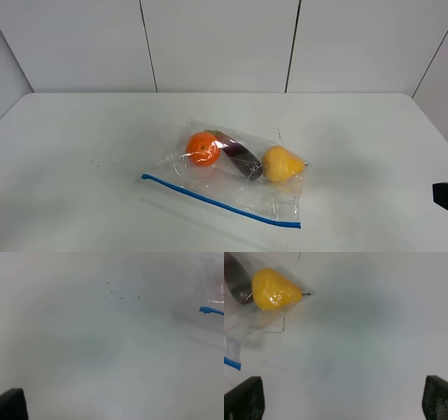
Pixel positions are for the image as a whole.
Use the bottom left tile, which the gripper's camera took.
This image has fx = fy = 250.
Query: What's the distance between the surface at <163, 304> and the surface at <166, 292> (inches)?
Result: 1.2 inches.
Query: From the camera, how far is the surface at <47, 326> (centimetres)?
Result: 44.4 centimetres.
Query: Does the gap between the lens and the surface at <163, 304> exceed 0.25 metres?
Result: Yes.
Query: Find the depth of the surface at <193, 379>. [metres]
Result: 0.386 metres.
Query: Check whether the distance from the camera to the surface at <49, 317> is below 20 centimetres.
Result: No.
